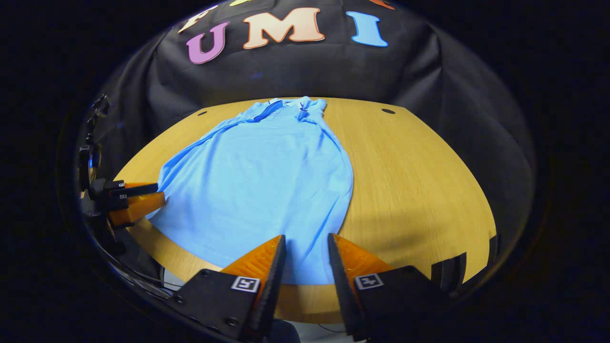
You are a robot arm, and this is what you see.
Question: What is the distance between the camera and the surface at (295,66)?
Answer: The surface at (295,66) sits about 49.5 cm away.

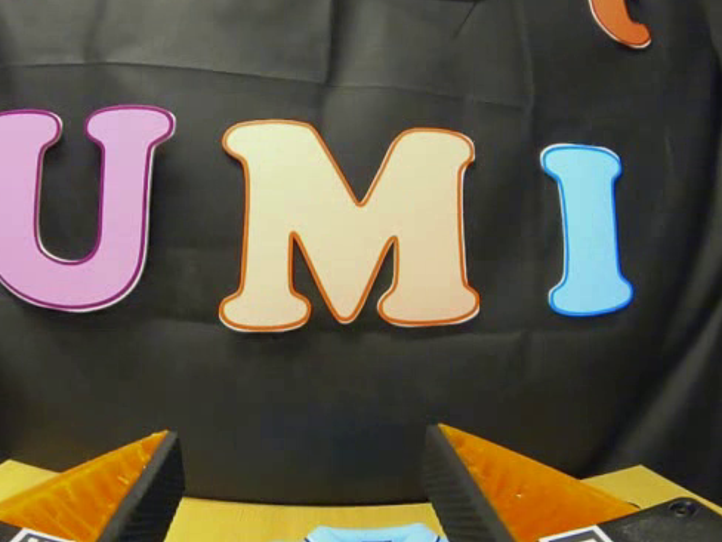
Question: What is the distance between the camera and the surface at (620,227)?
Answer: The surface at (620,227) sits about 64.3 cm away.

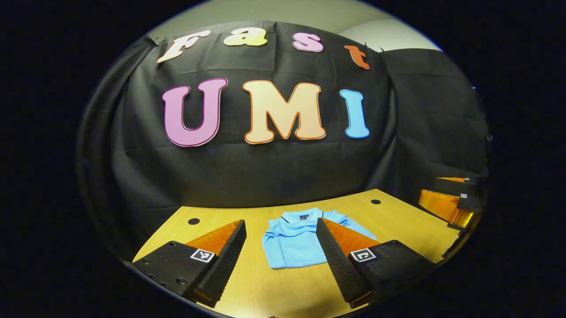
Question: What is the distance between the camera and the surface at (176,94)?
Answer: The surface at (176,94) sits about 41.8 cm away.

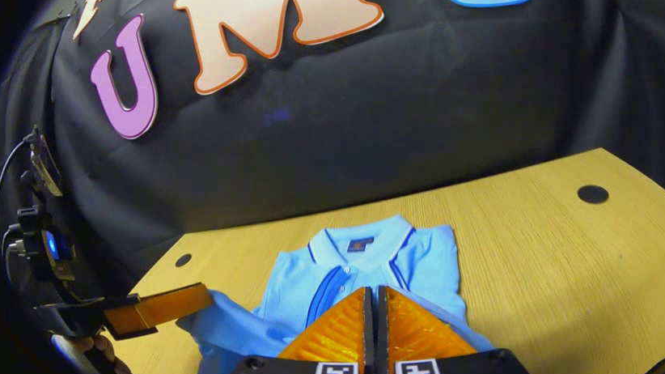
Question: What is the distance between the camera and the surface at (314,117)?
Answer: The surface at (314,117) sits about 41.7 cm away.

